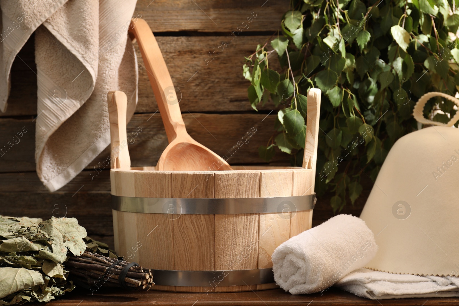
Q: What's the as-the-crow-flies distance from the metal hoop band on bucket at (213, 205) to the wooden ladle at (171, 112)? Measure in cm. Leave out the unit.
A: 24.8
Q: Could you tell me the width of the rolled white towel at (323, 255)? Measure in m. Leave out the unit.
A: 0.073
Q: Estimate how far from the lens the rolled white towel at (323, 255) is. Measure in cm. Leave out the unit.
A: 66.1
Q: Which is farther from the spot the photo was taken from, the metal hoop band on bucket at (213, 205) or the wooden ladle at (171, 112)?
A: wooden ladle
